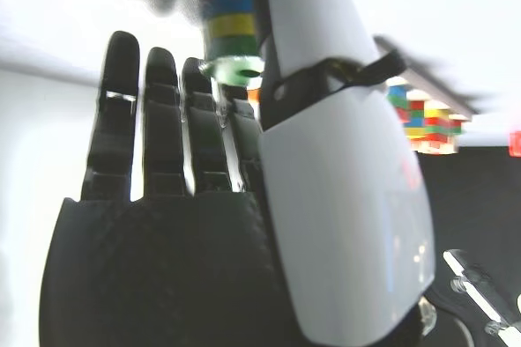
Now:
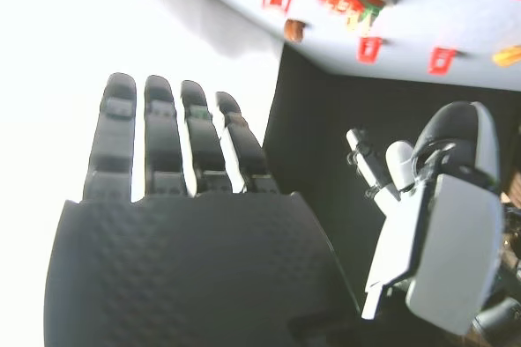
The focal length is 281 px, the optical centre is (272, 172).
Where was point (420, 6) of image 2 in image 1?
[509, 114]
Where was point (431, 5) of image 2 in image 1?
out of view
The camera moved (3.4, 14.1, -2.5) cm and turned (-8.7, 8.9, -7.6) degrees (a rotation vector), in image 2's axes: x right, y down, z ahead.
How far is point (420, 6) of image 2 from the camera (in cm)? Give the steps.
In image 1: (509, 114)
Lens distortion: too large to triangulate
Depth by eye ≈ 36.7 cm
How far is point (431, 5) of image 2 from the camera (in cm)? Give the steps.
In image 1: out of view, so can't triangulate
Depth by eye ≈ 36.0 cm
